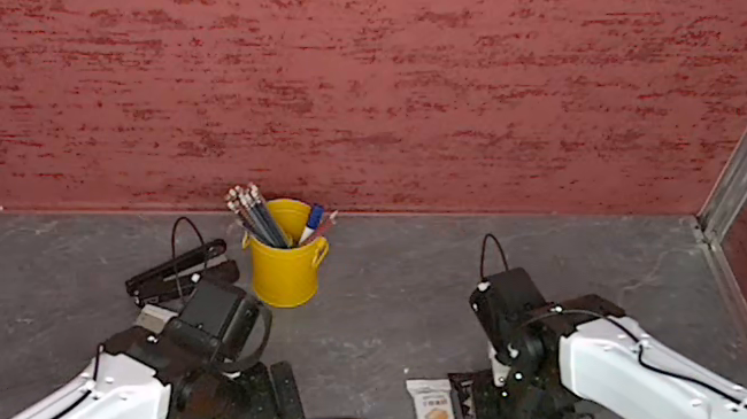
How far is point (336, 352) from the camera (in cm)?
108.9
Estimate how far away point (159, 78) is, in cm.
108.5
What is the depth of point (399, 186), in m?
1.23
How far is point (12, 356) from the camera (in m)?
1.07
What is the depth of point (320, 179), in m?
1.23
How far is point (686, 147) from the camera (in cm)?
117.9
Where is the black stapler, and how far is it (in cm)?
(201, 269), 114.0 cm
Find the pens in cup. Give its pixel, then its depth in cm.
(249, 208), 101.9 cm
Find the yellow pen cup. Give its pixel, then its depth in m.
(285, 272), 1.093 m
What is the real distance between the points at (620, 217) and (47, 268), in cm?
84.5
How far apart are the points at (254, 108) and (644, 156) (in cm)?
56.4
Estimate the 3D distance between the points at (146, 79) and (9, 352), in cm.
39.7
